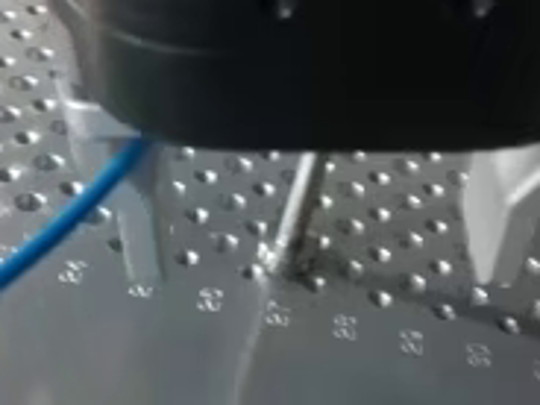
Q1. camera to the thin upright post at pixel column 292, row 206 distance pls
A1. 0.259 meters

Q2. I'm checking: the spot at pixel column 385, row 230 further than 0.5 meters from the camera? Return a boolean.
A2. False

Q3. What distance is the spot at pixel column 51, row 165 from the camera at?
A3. 0.287 meters

